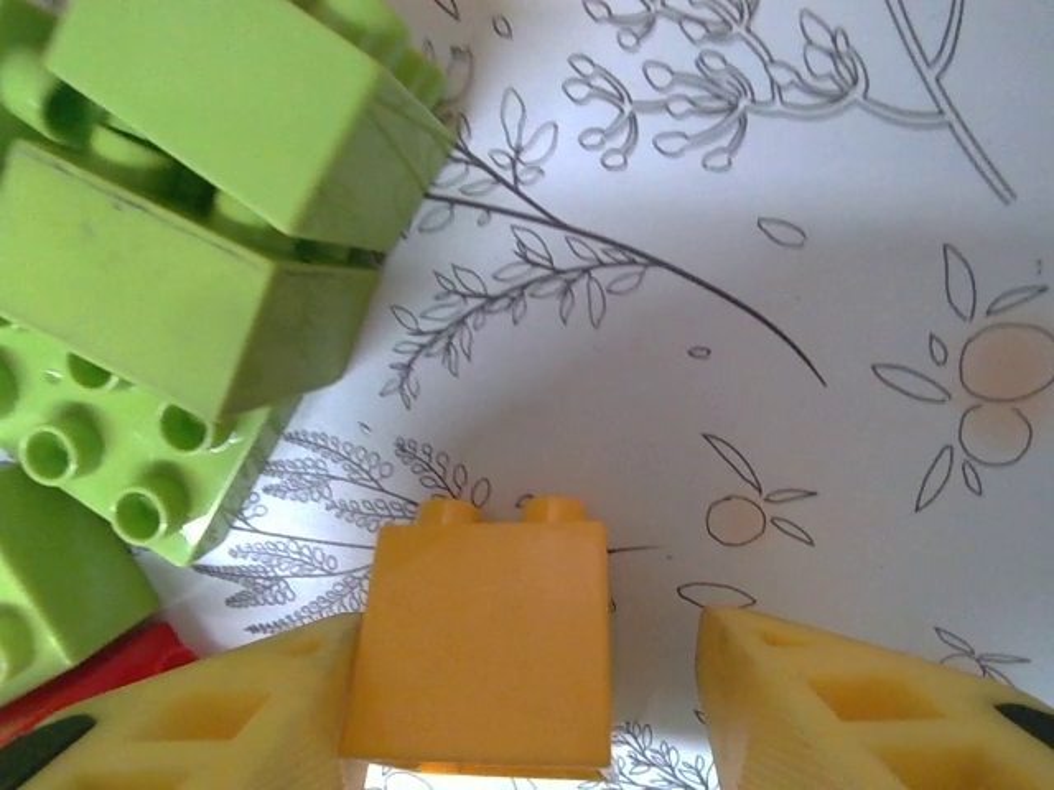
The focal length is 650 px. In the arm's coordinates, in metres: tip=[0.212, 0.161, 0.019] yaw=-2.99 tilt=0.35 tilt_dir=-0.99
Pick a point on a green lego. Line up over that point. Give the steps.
Green lego: at (74, 591)
Going straight down, the gripper lands at: (540, 639)
Error right in the picture: about -0.071 m
Error up in the picture: about 0.006 m
Picture right, in the arm's axes = (cos(yaw), sin(yaw)) = (cos(-2.99), sin(-2.99)) = (-0.989, -0.151)
Picture up, in the arm's axes = (-sin(yaw), cos(yaw)) = (0.151, -0.989)
Move = error right * picture right + error up * picture up = -0.071 * (-0.989, -0.151) + 0.006 * (0.151, -0.989) = (0.071, 0.005) m
Target = tip + move = (0.212, 0.161) + (0.071, 0.005) = (0.283, 0.166) m
Distance to move = sqrt(0.071^2 + 0.005^2) = 0.071 m
Lined up to begin with (within 0.02 m)? 0.071 >= 0.02, so no
